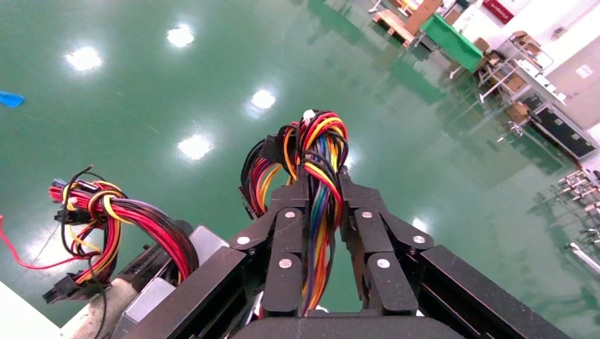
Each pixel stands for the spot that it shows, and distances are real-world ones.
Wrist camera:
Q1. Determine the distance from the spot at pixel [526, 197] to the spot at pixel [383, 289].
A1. It comes to 14.4 feet.

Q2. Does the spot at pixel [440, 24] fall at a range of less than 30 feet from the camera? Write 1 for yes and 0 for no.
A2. 1

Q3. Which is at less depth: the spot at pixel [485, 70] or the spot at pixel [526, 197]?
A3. The spot at pixel [526, 197] is closer.

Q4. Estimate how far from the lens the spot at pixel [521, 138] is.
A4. About 15.6 feet from the camera.

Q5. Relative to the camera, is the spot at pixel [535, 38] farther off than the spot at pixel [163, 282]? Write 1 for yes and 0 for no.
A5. 1

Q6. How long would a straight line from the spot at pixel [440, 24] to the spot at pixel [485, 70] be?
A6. I'd say 4.6 feet.

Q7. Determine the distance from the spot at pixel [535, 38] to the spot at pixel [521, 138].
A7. The distance is about 5.9 feet.

